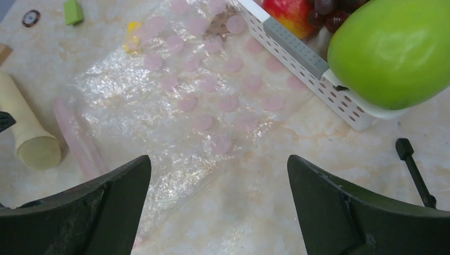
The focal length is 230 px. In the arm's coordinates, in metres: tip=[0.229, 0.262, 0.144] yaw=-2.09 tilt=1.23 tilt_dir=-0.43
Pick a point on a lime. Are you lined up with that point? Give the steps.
Lime: pixel (392, 50)
Going straight down, the gripper lands at: (247, 183)
Offset right in the image ≈ 0.112 m
Offset up in the image ≈ 0.062 m
Image right, in the arm's axes = (cos(yaw), sin(yaw)) = (cos(-2.09), sin(-2.09)) = (-0.496, -0.868)
Image up, in the arm's axes = (-sin(yaw), cos(yaw)) = (0.868, -0.496)
Move = offset right × image right + offset up × image up = 0.112 × (-0.496, -0.868) + 0.062 × (0.868, -0.496) = (-0.002, -0.128) m
Goal = tip + move = (0.229, 0.262) + (-0.002, -0.128) = (0.227, 0.134) m
Distance to move = √((-0.002)² + (-0.128)²) = 0.128 m
Lined up (within 0.02 m)? 0.128 ≥ 0.02, so no
